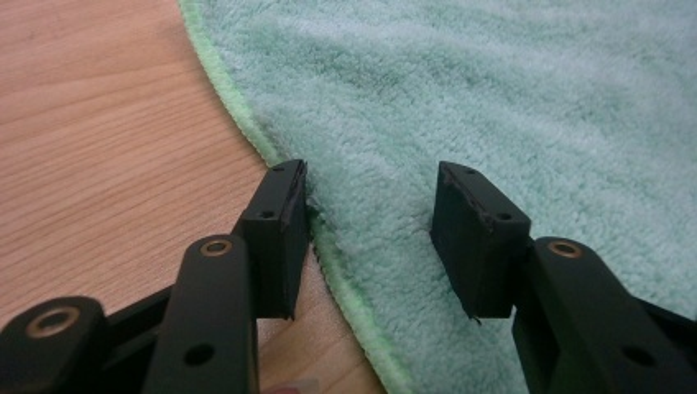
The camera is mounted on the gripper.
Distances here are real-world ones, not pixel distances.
The vector from point (280, 130) to point (191, 197) has a length of four centimetres.
Measured from the camera, point (166, 153) is twelve centimetres away.
Between point (191, 197) and point (268, 245), the one lying at greater depth is point (191, 197).
Depth comparison of point (373, 22) and point (280, 130): the farther is point (373, 22).
The camera sees point (71, 99) at a depth of thirteen centimetres.
From the lens, point (342, 219) is about ten centimetres away.
